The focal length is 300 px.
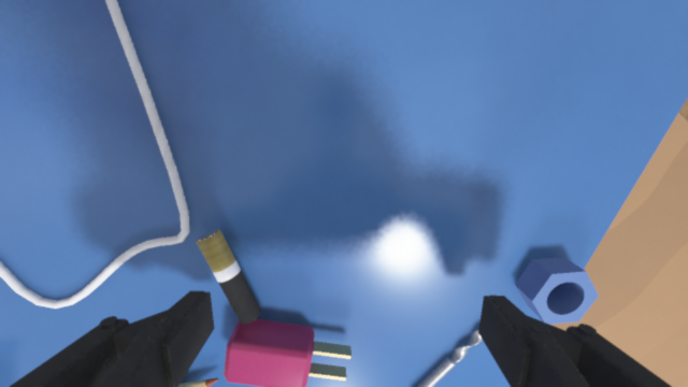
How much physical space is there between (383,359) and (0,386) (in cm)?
19.7

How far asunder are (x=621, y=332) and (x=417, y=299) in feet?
0.362

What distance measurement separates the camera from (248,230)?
134 mm

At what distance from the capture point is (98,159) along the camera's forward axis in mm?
124

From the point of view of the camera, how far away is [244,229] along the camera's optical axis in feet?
0.439

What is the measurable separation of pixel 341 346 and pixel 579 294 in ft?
0.364

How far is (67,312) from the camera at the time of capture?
0.143 meters

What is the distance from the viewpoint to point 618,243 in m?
0.141

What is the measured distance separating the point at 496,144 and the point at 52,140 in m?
0.183

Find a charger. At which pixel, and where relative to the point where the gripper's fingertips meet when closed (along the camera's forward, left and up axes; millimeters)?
(278, 355), offset (9, 29, -22)

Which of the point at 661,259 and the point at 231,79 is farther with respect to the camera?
the point at 661,259

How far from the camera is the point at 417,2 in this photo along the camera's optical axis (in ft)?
0.366

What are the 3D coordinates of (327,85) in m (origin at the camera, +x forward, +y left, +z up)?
(0.119, 0.007, 0.043)

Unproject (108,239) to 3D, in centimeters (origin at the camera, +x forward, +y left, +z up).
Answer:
(13.4, 10.5, -2.0)

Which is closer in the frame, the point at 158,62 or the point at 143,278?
the point at 158,62

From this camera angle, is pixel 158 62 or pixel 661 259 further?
pixel 661 259

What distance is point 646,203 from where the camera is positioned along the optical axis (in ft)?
0.446

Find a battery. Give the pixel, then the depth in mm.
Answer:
(229, 275), 129 mm

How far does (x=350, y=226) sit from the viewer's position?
5.31 inches

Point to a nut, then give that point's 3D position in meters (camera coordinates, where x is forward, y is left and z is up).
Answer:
[564,297], at (0.141, -0.104, -0.049)
